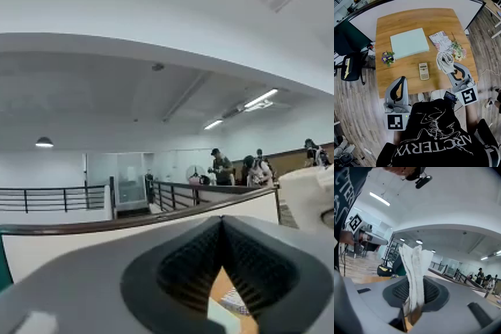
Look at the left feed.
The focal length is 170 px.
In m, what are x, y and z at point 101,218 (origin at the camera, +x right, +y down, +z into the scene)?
(-2.295, 1.791, 6.323)

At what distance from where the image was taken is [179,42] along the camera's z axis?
1157mm

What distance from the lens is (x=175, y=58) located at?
126.2 cm

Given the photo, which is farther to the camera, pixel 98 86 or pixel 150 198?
pixel 150 198

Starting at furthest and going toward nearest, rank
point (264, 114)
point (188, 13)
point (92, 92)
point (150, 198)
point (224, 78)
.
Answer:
1. point (150, 198)
2. point (264, 114)
3. point (92, 92)
4. point (224, 78)
5. point (188, 13)

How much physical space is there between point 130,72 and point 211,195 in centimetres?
301.3

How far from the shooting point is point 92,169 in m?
6.957

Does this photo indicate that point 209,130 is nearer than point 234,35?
No

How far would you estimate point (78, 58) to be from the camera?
9.806 feet

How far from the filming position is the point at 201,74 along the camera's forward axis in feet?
11.356

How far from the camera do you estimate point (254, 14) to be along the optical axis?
4.769 feet

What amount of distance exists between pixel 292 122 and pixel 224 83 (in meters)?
2.440

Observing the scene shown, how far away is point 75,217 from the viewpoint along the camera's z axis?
6322mm

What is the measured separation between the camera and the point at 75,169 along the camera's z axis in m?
6.541

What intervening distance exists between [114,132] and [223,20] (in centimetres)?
530.5

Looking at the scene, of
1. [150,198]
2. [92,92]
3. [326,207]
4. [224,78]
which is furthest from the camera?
[150,198]

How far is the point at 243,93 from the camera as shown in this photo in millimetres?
4270

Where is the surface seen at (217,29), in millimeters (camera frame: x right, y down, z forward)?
(394, -1281, 1277)

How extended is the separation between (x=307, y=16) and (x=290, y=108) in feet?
9.833

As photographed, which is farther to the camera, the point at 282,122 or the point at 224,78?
the point at 282,122

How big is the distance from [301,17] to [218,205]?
130.98 inches

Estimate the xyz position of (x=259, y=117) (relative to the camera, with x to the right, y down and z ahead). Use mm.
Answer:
(2982, -1593, 5023)

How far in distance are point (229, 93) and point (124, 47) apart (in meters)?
3.994
